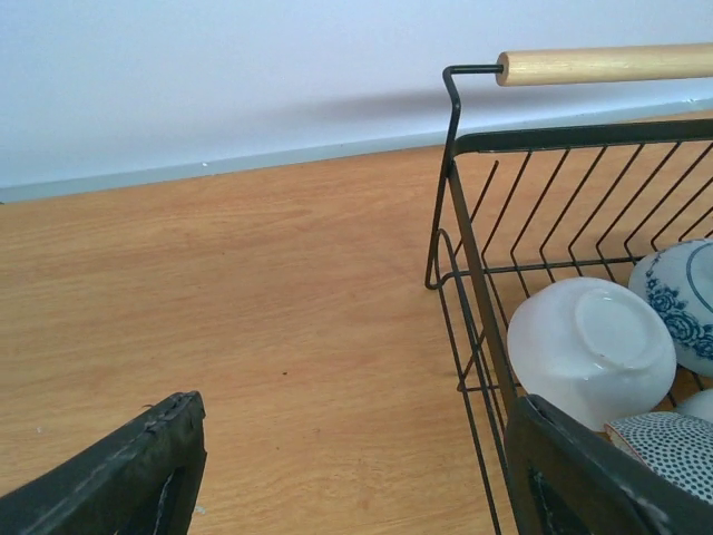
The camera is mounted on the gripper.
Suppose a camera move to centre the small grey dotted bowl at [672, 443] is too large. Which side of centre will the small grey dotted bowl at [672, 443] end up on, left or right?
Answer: left
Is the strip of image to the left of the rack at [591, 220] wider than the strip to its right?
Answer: yes
